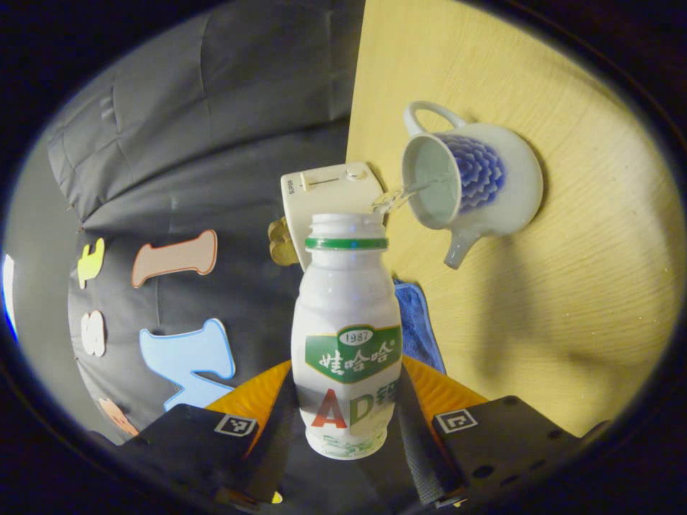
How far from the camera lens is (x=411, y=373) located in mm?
108

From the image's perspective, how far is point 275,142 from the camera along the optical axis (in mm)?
607

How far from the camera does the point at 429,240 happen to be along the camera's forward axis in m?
0.287

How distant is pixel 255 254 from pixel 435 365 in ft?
1.598

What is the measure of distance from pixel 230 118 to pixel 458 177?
2.244 feet

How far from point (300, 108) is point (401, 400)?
2.353 ft

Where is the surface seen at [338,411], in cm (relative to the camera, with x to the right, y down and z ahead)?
(-0.2, 8.7, 9.0)

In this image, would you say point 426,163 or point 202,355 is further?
point 202,355

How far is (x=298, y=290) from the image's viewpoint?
0.524 metres

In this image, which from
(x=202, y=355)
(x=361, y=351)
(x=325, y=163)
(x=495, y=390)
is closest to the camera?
(x=361, y=351)

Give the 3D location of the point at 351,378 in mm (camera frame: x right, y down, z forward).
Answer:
(4, 60, 89)

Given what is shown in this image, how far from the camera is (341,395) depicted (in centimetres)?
8.9

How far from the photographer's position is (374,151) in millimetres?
377

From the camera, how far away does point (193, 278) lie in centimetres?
50.4

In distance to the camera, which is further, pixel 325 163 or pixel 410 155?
pixel 325 163

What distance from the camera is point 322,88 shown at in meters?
0.459

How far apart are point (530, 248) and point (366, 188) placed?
282 mm

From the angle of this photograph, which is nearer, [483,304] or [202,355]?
[483,304]

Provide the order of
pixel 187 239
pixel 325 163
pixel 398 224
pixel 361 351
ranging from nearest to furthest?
pixel 361 351 < pixel 398 224 < pixel 187 239 < pixel 325 163

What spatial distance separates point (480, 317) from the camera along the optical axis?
201 millimetres

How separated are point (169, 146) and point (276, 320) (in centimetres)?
69.0

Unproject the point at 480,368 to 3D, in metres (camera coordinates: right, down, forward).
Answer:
(0.155, 0.142, 0.198)

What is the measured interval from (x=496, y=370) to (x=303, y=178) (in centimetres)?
40.8
